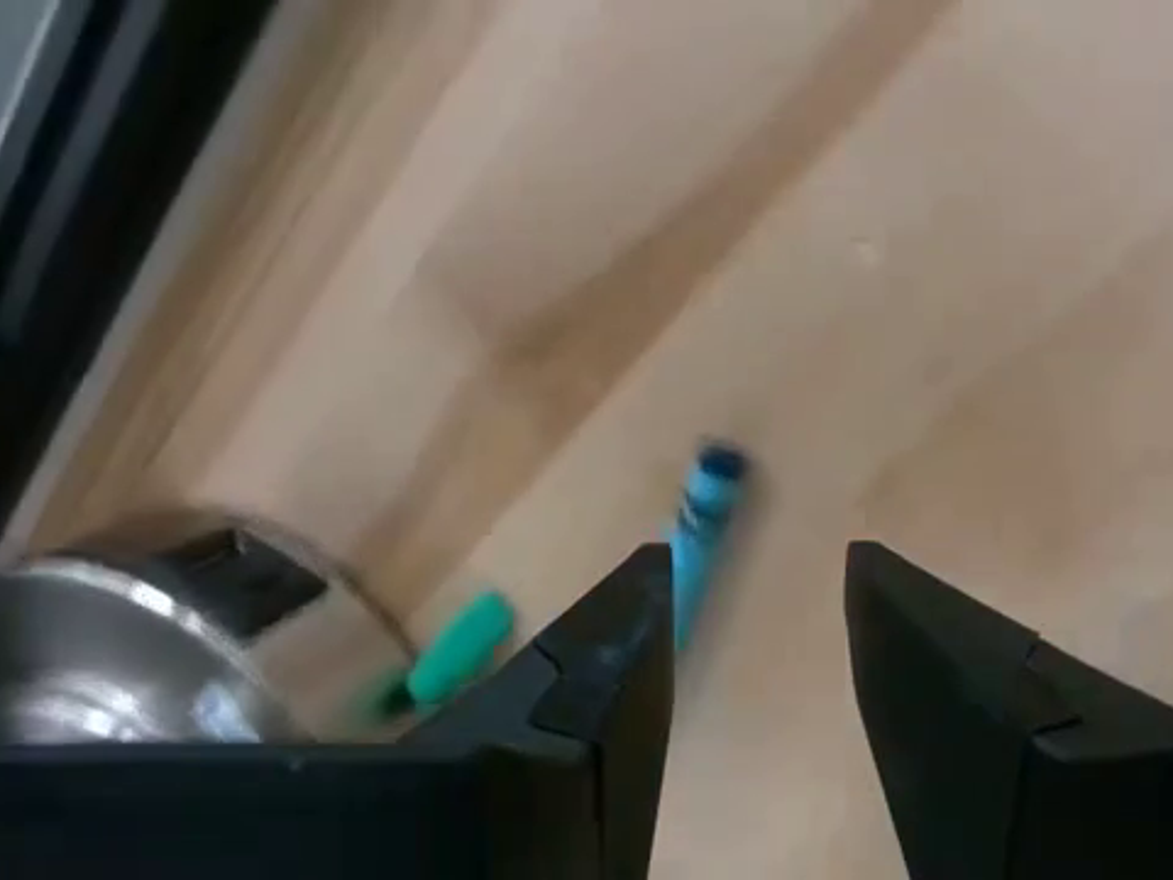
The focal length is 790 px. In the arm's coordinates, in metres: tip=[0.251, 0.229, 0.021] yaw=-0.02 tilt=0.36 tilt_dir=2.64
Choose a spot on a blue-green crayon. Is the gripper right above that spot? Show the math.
Blue-green crayon: pixel (707, 509)
Spot straight below the gripper: (804, 528)
Error right in the image ≈ -0.016 m
Error up in the image ≈ 0.003 m
Image right, in the arm's axes = (cos(yaw), sin(yaw)) = (cos(-0.02), sin(-0.02)) = (1.000, -0.020)
Image up, in the arm's axes = (-sin(yaw), cos(yaw)) = (0.020, 1.000)
Move = error right × image right + error up × image up = -0.016 × (1.000, -0.020) + 0.003 × (0.020, 1.000) = (-0.016, 0.003) m
Target = tip + move = (0.251, 0.229) + (-0.016, 0.003) = (0.235, 0.232) m
Length of the move = √((-0.016)² + 0.003²) = 0.016 m
Lined up (within 0.02 m)? 0.016 < 0.02, so yes
